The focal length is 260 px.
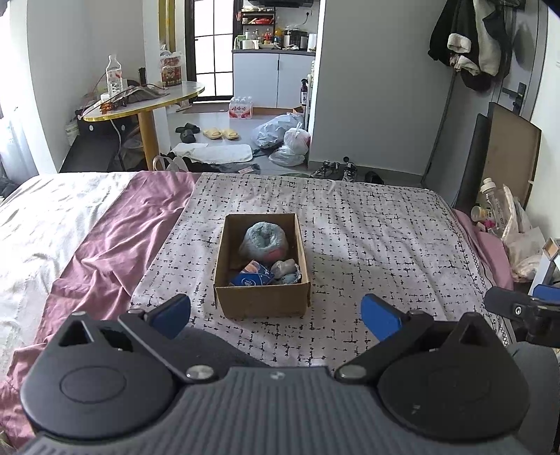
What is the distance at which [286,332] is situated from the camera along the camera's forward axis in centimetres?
43.5

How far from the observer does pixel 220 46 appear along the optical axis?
2.489 meters

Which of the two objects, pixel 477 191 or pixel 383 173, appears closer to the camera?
pixel 477 191

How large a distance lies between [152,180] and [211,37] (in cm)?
273.5

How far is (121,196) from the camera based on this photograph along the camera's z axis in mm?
735

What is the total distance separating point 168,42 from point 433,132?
3028mm

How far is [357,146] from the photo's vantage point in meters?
1.635

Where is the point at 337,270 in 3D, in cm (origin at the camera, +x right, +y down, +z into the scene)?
(12.9, 7.8, 54.1)

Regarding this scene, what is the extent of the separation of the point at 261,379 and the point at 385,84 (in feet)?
5.652

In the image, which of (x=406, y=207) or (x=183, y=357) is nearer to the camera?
(x=183, y=357)

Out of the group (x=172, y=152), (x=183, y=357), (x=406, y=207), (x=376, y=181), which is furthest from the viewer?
(x=172, y=152)

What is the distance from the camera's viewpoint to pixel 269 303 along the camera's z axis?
16.25 inches

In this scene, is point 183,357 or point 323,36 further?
point 323,36

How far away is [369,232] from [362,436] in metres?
0.652

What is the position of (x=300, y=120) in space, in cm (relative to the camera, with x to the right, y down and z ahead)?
(16.9, -81.4, 173.7)

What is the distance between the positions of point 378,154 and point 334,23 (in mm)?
932

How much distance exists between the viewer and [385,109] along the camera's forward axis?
4.698 feet

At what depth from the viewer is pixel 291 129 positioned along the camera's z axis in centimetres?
167.1

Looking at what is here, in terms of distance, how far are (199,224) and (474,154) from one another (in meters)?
0.943

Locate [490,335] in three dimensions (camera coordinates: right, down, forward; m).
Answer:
(0.075, 0.035, 0.063)

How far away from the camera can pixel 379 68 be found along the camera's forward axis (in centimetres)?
125.0

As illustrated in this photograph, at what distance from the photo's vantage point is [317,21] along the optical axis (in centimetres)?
214.5

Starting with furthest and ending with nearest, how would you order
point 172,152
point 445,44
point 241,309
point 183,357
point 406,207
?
point 172,152
point 445,44
point 406,207
point 241,309
point 183,357
